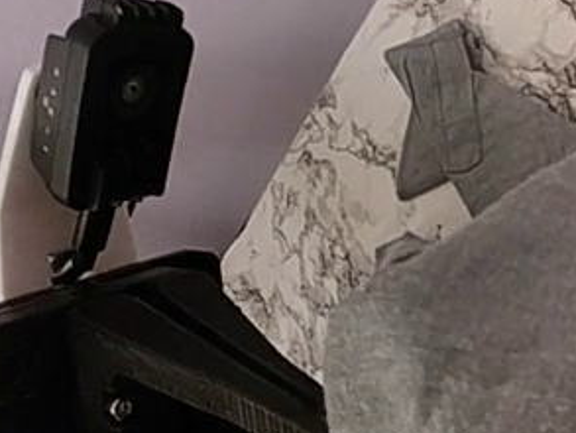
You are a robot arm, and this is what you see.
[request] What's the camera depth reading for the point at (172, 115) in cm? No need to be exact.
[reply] 18
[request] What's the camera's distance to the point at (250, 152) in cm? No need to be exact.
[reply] 68
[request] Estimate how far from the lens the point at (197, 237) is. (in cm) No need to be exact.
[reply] 71
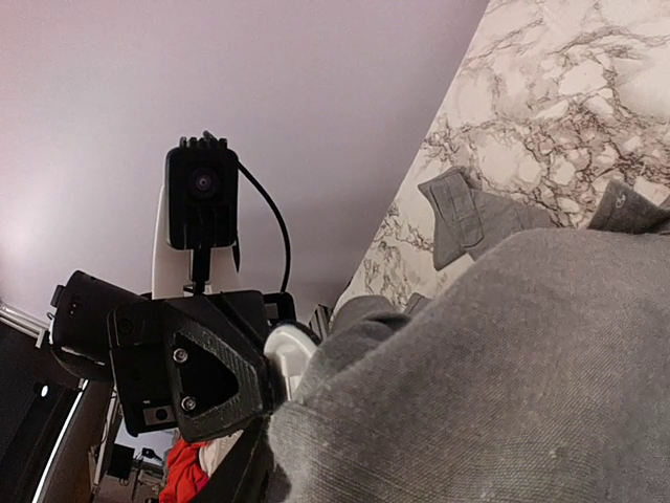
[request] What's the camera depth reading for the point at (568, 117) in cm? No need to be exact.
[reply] 25
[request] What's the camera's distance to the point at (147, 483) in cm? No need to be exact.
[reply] 243
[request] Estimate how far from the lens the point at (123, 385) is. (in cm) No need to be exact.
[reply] 14
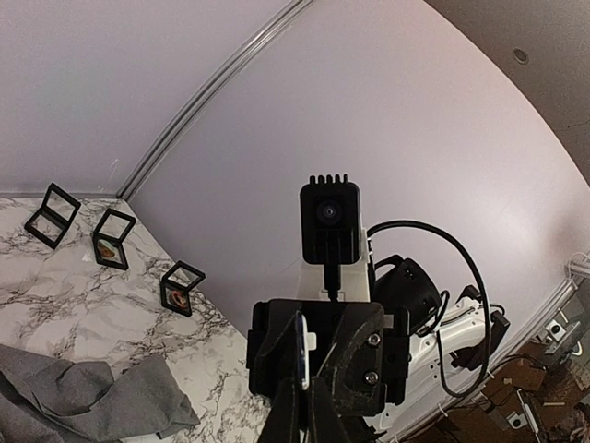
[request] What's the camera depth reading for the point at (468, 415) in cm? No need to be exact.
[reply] 173
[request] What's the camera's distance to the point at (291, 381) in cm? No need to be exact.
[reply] 9
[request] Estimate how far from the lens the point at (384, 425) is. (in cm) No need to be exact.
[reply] 45
